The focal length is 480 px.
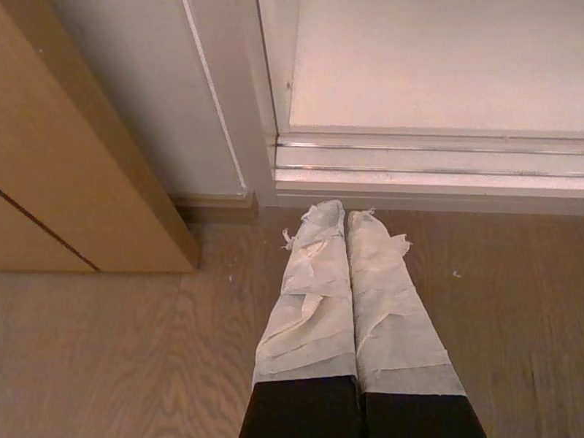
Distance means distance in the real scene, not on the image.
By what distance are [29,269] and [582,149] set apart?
0.89m

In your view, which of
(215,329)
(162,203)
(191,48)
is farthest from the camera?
(215,329)

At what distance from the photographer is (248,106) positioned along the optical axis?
1.889 feet

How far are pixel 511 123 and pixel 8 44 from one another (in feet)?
2.28

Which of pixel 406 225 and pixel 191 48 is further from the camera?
pixel 406 225

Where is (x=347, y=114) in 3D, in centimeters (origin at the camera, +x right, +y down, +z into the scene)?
(9.0, -17.1, 78.6)

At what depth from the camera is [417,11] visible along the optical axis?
2.870 feet

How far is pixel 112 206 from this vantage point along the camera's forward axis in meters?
0.55

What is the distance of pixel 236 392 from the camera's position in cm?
67.8

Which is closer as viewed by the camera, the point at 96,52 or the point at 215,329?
the point at 96,52

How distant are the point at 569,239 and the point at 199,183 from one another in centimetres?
59.1

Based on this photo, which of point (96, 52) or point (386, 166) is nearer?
point (96, 52)

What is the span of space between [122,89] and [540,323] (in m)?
0.66

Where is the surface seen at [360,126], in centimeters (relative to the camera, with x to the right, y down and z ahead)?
(11.0, -14.9, 77.5)

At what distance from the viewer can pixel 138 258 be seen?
2.278 feet

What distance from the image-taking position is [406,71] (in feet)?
2.68

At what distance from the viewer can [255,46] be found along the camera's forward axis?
0.56m

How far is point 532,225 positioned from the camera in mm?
767

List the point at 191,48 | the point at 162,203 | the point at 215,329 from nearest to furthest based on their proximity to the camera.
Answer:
1. the point at 191,48
2. the point at 162,203
3. the point at 215,329

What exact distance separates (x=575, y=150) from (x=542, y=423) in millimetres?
415

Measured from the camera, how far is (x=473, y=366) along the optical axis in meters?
0.68

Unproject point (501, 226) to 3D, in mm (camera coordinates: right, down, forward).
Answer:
(342, 13, 770)

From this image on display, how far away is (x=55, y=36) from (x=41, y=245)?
389 mm
